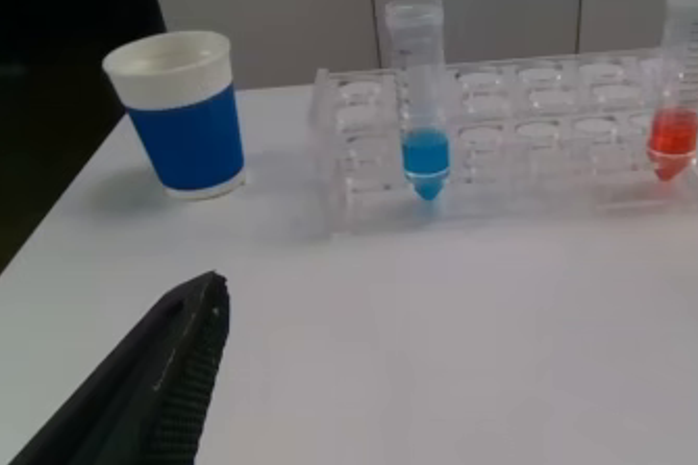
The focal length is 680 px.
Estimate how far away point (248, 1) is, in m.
1.169
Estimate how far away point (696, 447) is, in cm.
27.6
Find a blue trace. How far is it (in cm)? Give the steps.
Location: (426, 155)
Edges: (426, 128), (426, 199)
Span in the image = 199 - 128 = 71 px
True span ≈ 4.2 cm
Depth = focal length * true span / span in the image = 680 * 4.2 / 71 = 40.2 cm
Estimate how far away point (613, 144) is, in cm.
40.0
